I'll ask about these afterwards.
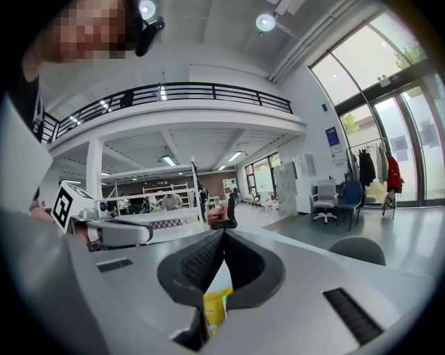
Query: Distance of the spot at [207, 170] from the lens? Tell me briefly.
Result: That's 5.22 m.
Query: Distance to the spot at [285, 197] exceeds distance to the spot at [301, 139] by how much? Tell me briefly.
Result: That's about 0.52 m.
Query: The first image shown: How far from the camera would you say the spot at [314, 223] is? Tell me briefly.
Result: About 1.87 m from the camera.
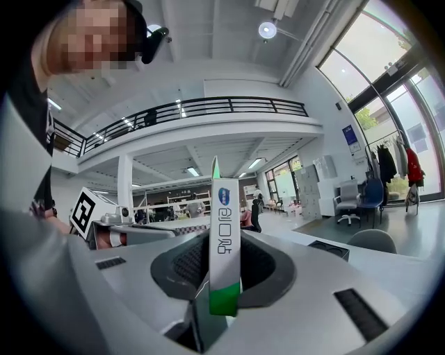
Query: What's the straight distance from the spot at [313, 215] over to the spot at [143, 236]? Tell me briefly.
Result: Around 4.35 m, point to point.
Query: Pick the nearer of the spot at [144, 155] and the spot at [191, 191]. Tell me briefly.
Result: Should be the spot at [144, 155].
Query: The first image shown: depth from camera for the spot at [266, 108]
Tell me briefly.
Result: It's about 2.22 m away.
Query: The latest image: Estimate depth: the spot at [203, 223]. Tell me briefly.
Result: Its depth is about 1.81 m.
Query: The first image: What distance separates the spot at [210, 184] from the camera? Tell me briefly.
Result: Looks like 5.14 m.
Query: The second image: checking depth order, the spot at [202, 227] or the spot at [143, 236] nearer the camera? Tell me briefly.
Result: The spot at [143, 236] is nearer.
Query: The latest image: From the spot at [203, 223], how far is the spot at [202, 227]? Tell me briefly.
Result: Close to 0.87 m.
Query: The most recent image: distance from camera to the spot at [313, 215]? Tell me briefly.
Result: Roughly 2.84 m.
